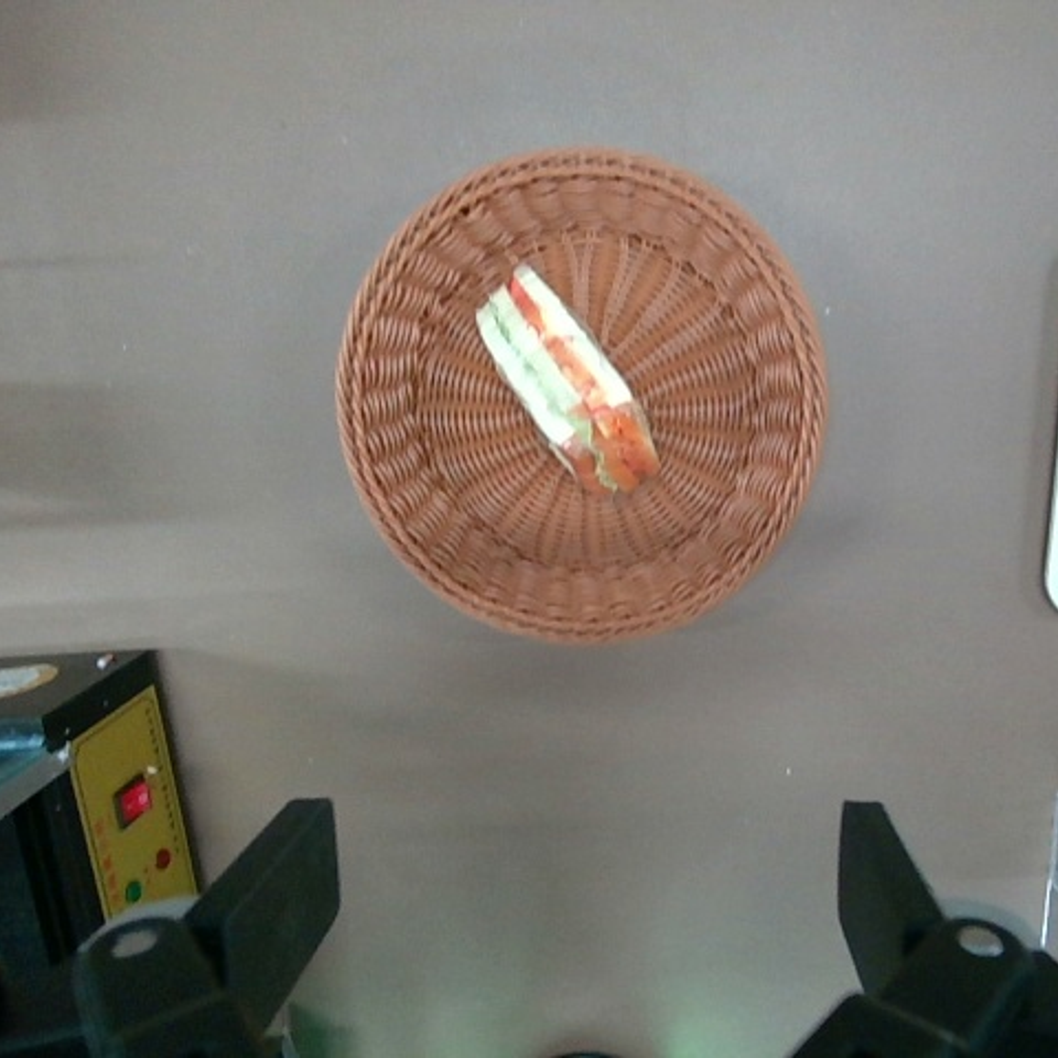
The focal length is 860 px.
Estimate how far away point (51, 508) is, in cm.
56.9
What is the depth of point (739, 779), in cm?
62.7
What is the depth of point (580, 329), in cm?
49.0
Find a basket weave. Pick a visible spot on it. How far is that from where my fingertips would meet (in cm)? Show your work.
Where the fingertips would meet: pixel (595, 814), depth ≈ 16.3 cm
Basket weave: pixel (684, 292), depth ≈ 54.0 cm
Ahead = object depth - fingertip depth = 54.0 - 16.3 = 37.7 cm
Right of the fingertips ≈ 2.9 cm
Down from the fingertips ≈ -20.9 cm
Total distance = √(ahead² + right² + down²) = √(37.7² + 2.9² + (-20.9)²) = 43.2 cm
